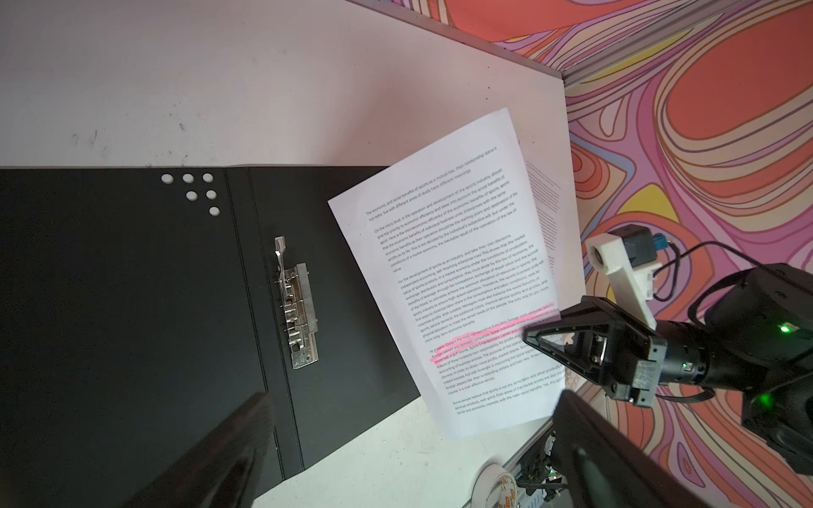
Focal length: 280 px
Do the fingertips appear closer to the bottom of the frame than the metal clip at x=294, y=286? yes
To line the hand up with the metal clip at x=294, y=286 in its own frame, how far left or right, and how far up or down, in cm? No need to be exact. 12 cm to the left, 8 cm down
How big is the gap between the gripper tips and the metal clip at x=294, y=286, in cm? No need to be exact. 24 cm
